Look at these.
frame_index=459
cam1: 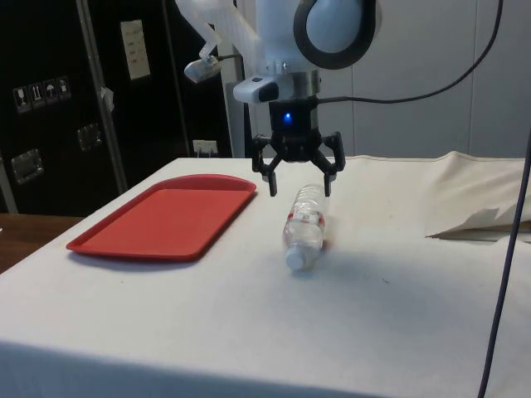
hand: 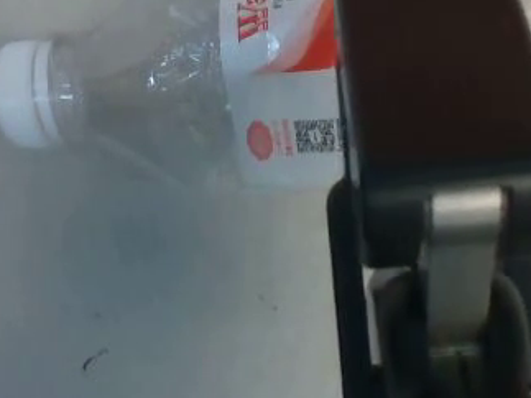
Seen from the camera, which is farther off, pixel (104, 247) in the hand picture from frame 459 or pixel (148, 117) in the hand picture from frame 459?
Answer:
pixel (104, 247) in the hand picture from frame 459
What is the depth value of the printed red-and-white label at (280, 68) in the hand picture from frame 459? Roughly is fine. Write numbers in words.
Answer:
twenty-seven centimetres
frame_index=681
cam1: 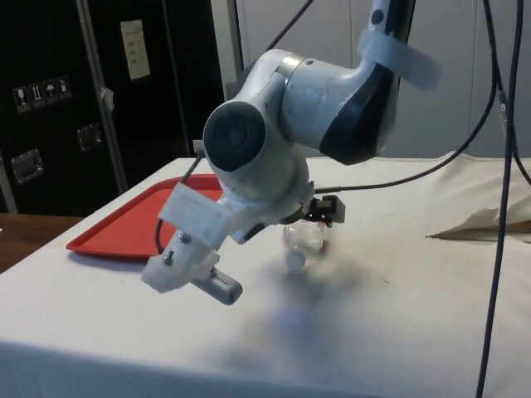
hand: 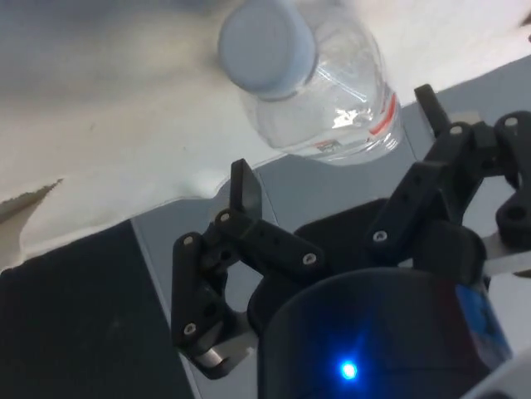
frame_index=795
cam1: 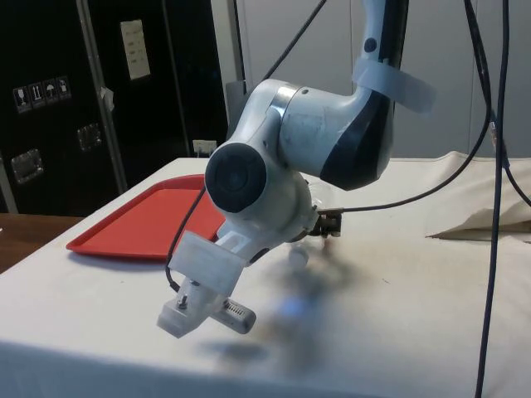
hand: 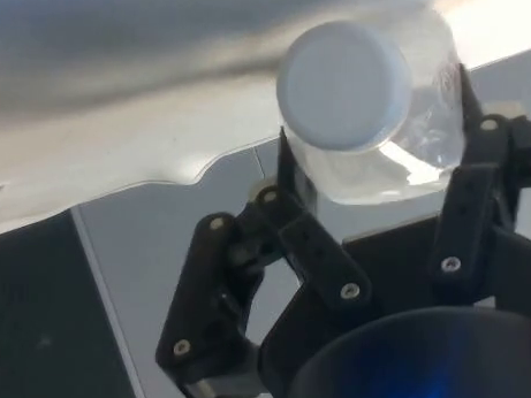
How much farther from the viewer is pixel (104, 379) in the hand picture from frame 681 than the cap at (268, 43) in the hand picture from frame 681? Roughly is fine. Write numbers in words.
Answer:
ninety-eight centimetres
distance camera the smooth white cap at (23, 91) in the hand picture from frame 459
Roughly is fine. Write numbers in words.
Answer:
thirty centimetres
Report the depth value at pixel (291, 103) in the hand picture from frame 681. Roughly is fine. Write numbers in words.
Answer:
twenty-one centimetres
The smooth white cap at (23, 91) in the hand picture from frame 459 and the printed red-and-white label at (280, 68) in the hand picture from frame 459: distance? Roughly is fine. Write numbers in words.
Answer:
eight centimetres
